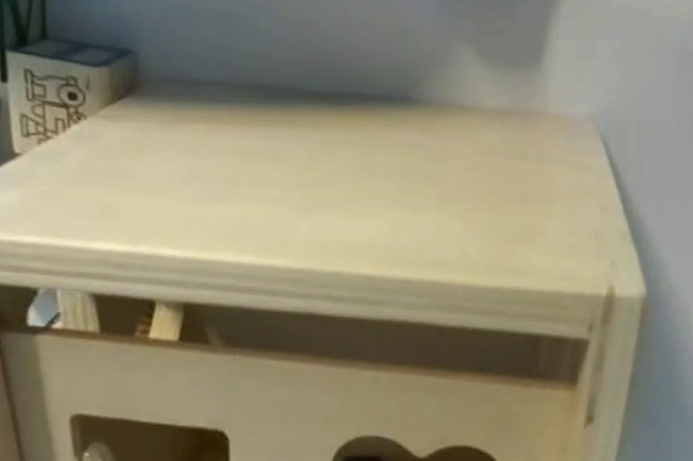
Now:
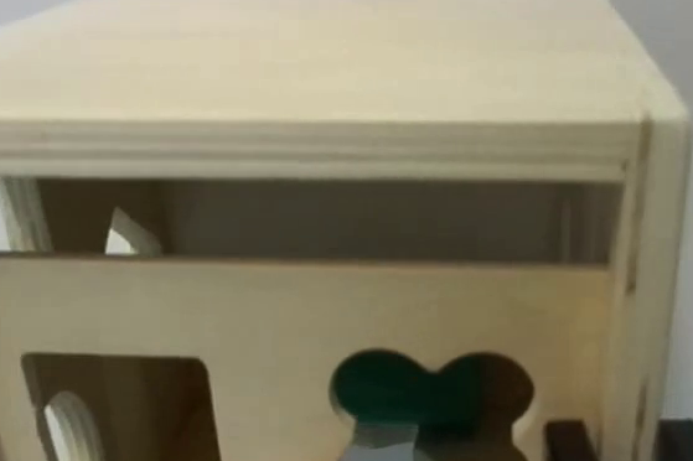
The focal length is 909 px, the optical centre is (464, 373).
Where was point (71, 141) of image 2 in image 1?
moved
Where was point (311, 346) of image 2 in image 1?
moved
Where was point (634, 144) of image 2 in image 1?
moved
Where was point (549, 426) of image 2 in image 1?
on the gripper
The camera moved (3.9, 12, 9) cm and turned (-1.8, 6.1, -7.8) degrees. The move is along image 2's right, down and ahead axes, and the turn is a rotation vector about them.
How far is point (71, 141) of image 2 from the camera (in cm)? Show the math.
Match in image 1: it moved, so can't triangulate
Estimated depth ≈ 13.5 cm
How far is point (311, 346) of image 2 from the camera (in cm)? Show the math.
Match in image 1: it moved, so can't triangulate
Estimated depth ≈ 16.1 cm
